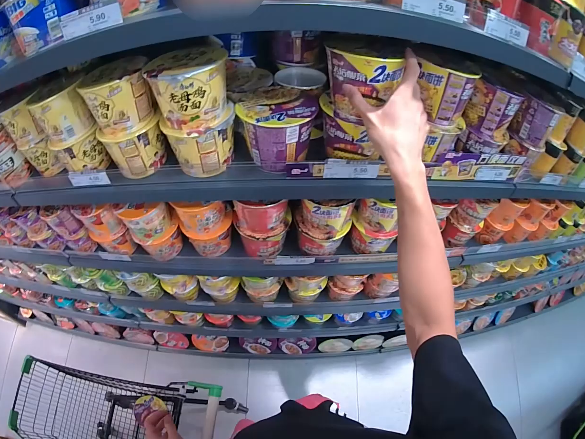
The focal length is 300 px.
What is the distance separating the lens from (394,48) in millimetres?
394

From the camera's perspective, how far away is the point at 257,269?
0.743m

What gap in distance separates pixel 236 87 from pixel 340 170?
25.8 centimetres

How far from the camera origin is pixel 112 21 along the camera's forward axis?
25.9 centimetres

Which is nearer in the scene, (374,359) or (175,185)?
(175,185)

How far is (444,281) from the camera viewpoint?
361 millimetres

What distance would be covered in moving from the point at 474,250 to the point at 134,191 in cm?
91.2

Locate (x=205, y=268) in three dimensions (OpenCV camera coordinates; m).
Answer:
(-0.224, 0.128, 0.734)

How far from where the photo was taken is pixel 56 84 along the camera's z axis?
389 millimetres

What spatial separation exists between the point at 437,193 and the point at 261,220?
0.405 meters

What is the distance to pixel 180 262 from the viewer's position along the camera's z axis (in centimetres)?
71.7

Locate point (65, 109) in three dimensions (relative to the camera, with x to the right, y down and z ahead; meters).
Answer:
(-0.386, -0.192, 0.370)

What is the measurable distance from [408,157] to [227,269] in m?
0.532

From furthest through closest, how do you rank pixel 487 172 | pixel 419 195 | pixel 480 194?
pixel 480 194 > pixel 487 172 > pixel 419 195

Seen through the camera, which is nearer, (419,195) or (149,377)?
(419,195)

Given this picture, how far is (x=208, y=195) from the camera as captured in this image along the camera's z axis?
1.881ft

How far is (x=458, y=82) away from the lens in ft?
1.225

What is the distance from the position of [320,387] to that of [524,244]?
1173 mm

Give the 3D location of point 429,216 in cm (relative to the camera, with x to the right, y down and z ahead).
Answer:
(18.9, -0.3, 37.2)

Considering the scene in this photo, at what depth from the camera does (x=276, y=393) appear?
4.460 feet

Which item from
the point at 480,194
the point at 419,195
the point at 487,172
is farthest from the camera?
the point at 480,194

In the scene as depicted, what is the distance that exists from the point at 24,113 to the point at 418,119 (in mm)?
697

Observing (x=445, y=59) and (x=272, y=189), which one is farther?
(x=272, y=189)
